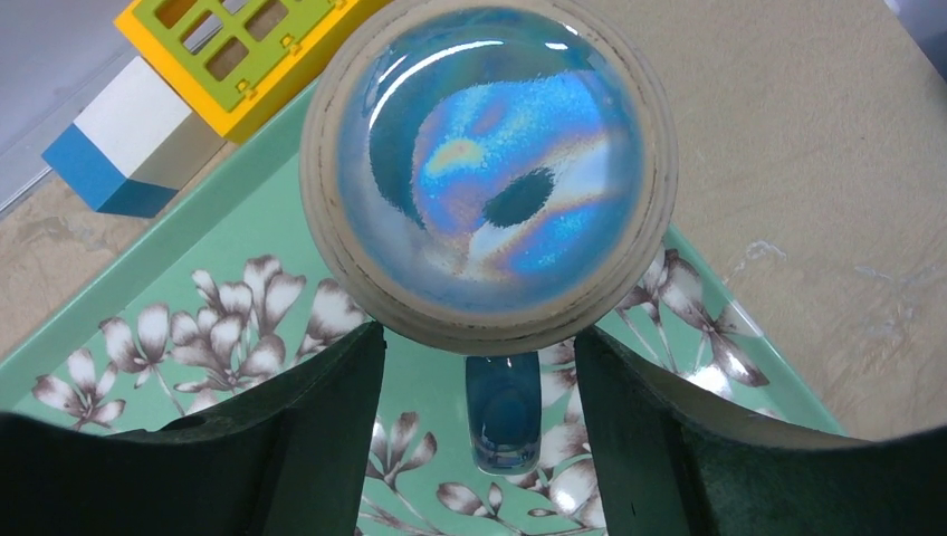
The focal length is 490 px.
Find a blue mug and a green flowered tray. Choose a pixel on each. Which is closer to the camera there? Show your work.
Blue mug: pixel (493, 168), depth ~ 9.6 cm
Green flowered tray: pixel (145, 290), depth ~ 22.0 cm
Depths: 9.6 < 22.0
Closer: blue mug
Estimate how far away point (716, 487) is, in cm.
6.2
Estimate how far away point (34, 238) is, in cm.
22.6
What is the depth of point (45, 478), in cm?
3.9
